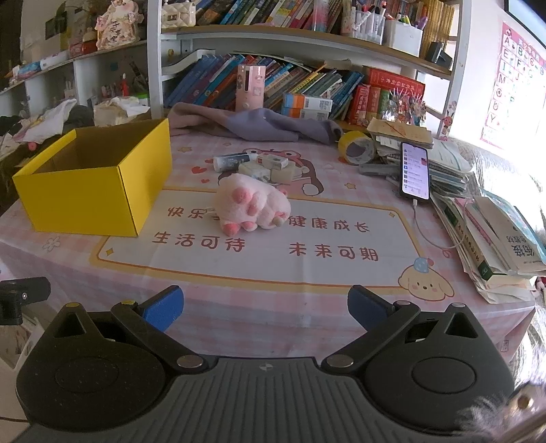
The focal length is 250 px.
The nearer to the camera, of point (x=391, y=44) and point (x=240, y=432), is point (x=240, y=432).
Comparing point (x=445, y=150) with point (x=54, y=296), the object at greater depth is point (x=445, y=150).
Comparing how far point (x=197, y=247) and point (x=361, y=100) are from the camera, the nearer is point (x=197, y=247).
